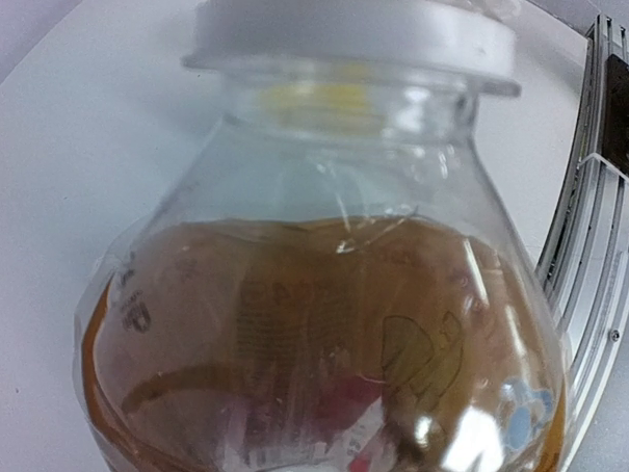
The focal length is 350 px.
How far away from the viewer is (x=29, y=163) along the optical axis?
0.304 metres

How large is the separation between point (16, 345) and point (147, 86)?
301mm

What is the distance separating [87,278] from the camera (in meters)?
0.267

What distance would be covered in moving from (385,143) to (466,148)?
0.265ft

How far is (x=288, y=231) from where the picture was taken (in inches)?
10.62

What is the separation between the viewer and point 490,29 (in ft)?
1.145

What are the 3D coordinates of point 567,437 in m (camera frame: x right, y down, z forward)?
(0.212, 0.169, 0.211)

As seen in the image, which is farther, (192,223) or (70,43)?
(70,43)

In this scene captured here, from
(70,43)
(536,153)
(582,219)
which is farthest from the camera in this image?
(70,43)

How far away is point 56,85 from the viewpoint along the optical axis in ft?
1.105

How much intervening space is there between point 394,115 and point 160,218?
0.230m

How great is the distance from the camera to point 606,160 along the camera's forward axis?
0.284 m

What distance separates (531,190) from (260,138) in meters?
0.256

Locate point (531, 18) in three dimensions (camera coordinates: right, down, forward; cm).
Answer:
(30.5, -29.8, 36.2)

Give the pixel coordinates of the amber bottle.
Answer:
(324, 338)

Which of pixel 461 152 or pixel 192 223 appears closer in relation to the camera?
pixel 192 223

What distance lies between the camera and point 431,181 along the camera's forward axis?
0.295 metres

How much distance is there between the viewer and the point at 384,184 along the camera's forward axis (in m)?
0.293
